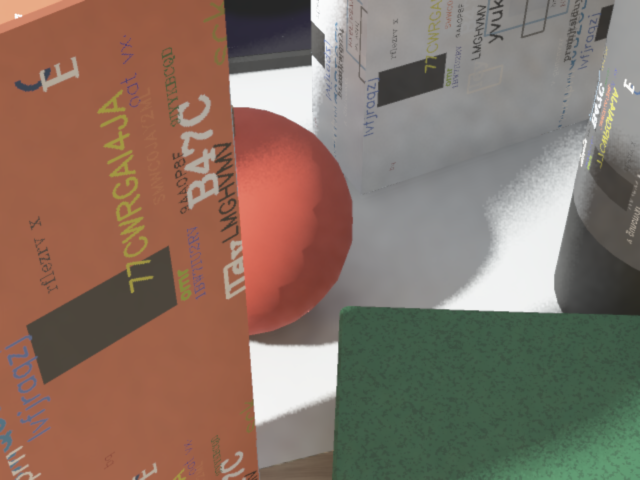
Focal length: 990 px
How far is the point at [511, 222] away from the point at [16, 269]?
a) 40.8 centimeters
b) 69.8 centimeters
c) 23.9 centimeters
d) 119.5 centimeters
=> c)
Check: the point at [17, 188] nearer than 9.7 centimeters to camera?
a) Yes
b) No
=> b)
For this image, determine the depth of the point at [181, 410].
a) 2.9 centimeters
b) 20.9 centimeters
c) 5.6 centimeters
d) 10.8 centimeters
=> b)
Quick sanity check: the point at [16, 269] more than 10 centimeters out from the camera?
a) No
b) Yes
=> b)
